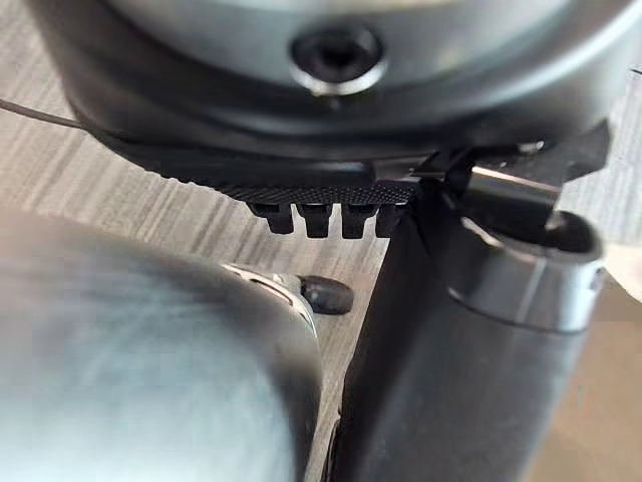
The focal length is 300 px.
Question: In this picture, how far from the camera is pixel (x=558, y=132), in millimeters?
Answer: About 45 mm

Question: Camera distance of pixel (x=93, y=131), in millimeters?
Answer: About 57 mm

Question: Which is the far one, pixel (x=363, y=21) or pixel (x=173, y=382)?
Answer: Pixel (x=173, y=382)

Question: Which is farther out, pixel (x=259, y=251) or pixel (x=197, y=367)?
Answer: Pixel (x=259, y=251)

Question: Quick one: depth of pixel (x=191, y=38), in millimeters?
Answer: About 39 mm

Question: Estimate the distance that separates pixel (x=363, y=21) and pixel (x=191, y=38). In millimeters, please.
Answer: About 23 mm

